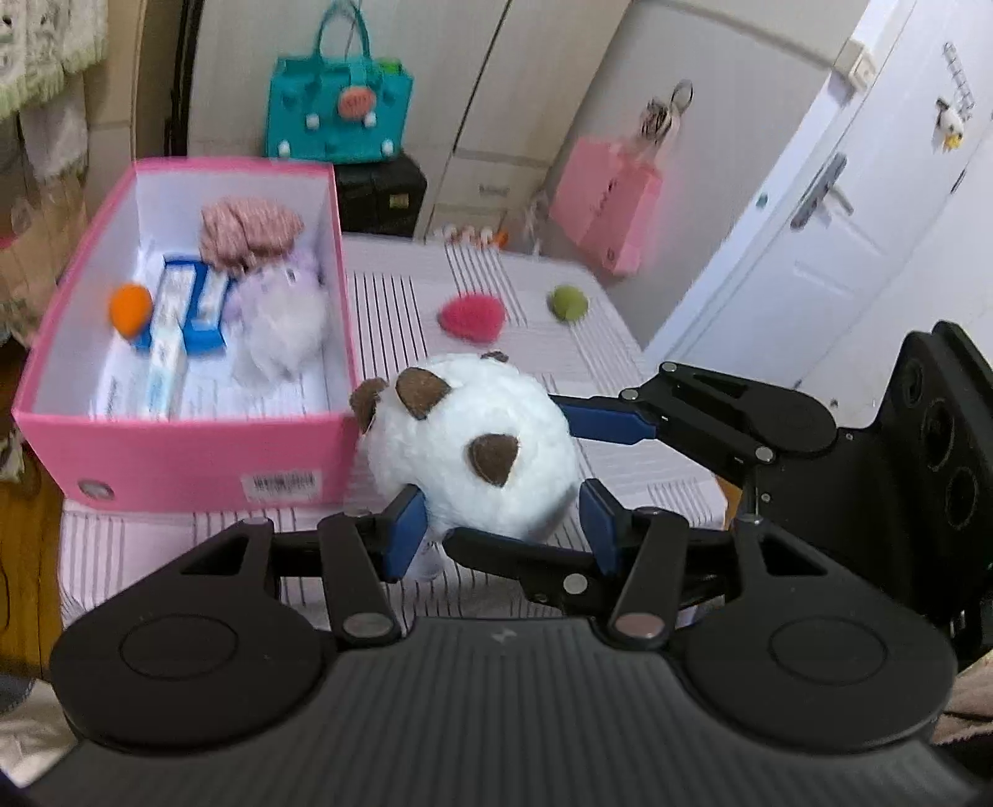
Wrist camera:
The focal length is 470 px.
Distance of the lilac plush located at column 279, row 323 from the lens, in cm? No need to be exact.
31 cm

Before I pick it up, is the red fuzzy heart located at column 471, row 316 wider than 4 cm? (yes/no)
Yes

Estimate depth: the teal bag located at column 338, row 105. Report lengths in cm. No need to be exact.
73 cm

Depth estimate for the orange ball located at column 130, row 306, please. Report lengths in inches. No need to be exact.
11 in

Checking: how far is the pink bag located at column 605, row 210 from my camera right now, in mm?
1068 mm

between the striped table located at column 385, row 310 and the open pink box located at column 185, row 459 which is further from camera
The striped table

